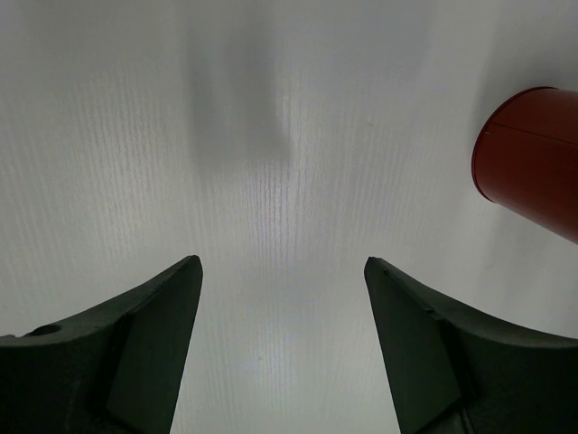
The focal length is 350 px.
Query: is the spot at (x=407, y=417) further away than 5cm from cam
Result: Yep
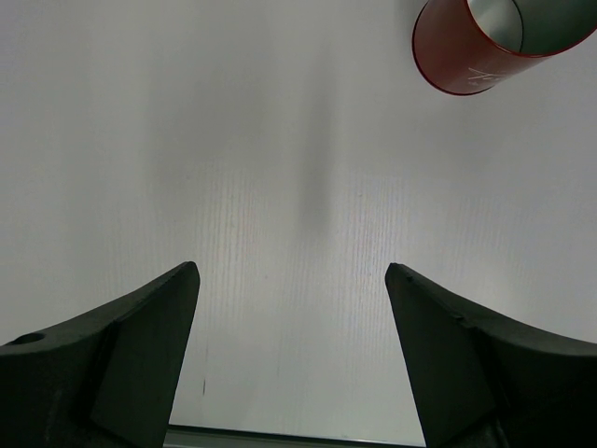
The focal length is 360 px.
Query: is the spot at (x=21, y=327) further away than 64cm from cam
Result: Nope
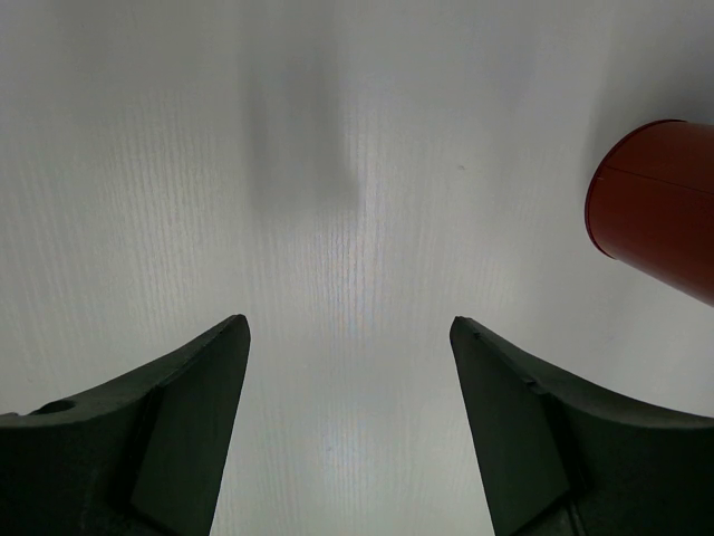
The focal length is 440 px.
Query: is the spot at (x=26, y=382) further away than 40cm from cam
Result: Nope
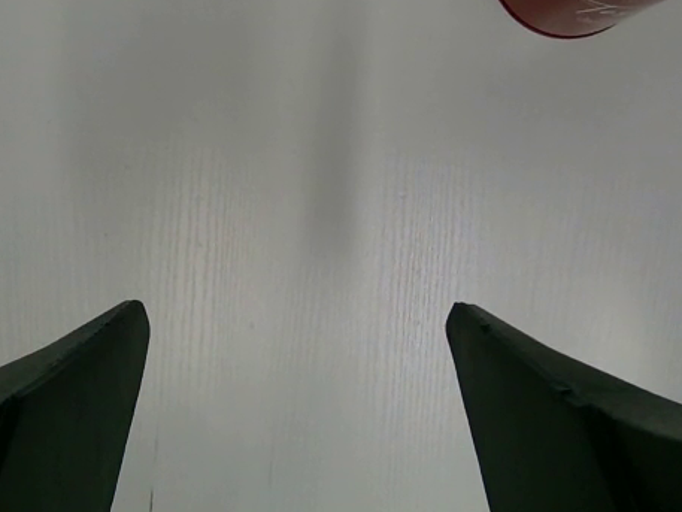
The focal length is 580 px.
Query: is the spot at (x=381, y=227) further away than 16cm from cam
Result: Yep
